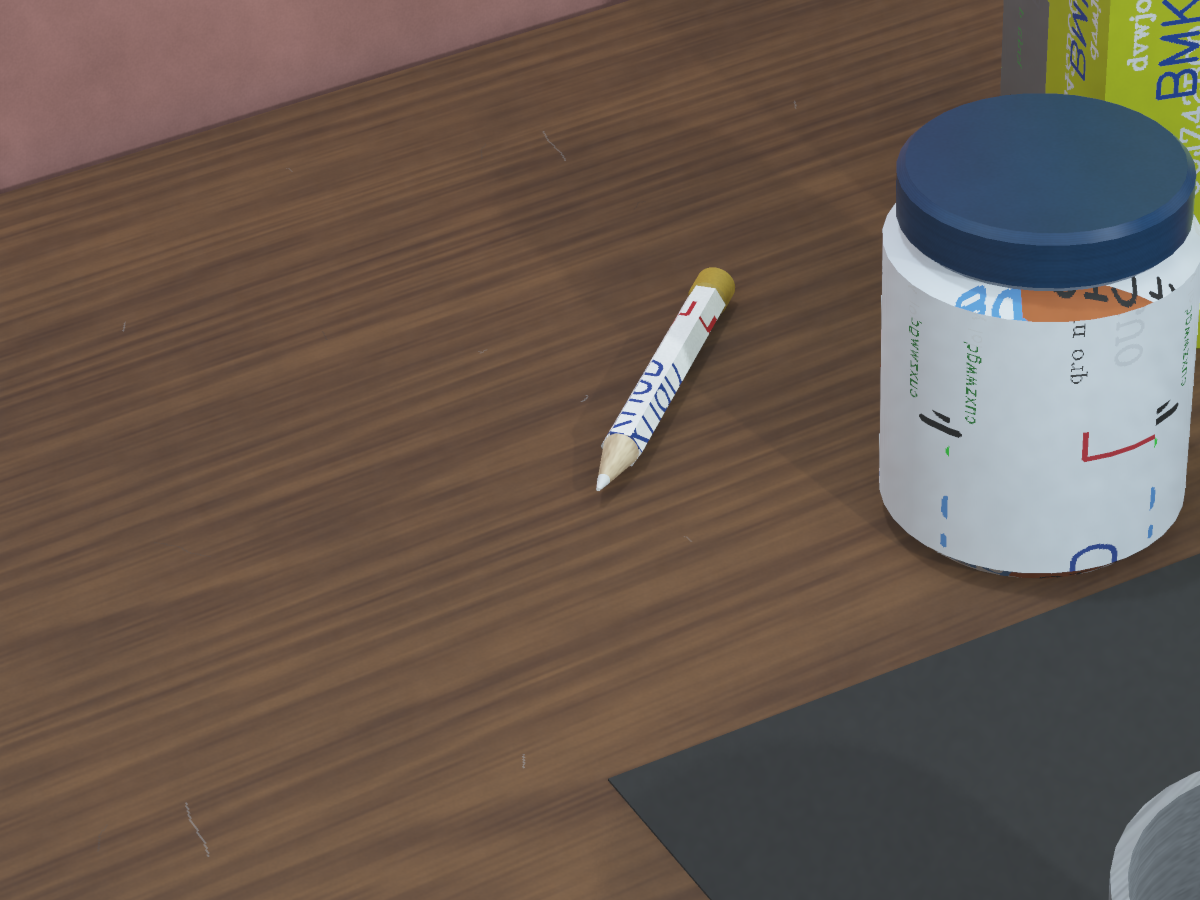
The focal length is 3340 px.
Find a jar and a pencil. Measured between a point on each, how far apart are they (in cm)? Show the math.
Jar: pixel (1038, 334), depth ≈ 74.2 cm
Pencil: pixel (665, 373), depth ≈ 84.7 cm
Offset in the image plane ≈ 8.1 cm
Depth offset = 84.7 - 74.2 = 10.5 cm
Distance = √(offset in the image plane² + depth offset²) = √(8.1² + 10.5²) = 13.3 cm
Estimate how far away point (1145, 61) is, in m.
0.812
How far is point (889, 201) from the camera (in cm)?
93.3
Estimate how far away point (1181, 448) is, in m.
0.783
